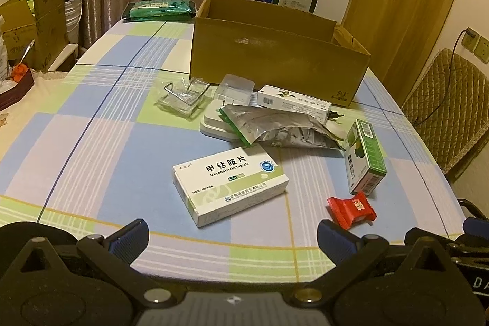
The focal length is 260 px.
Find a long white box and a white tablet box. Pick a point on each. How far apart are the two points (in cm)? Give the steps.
Long white box: at (292, 100), depth ~ 41.1 cm
White tablet box: at (230, 189), depth ~ 27.6 cm
Difference across the image ~ 16.2 cm
Depth difference = 41.1 - 27.6 = 13.5 cm
Straight-line distance = sqrt(difference across the image**2 + depth difference**2) = sqrt(16.2**2 + 13.5**2) = 21.1 cm
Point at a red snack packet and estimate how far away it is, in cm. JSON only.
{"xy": [353, 210], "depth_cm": 28.4}
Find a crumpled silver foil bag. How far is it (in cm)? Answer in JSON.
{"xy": [281, 128], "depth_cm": 31.3}
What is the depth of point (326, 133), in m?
0.355
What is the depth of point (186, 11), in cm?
65.3
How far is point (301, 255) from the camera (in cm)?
26.0
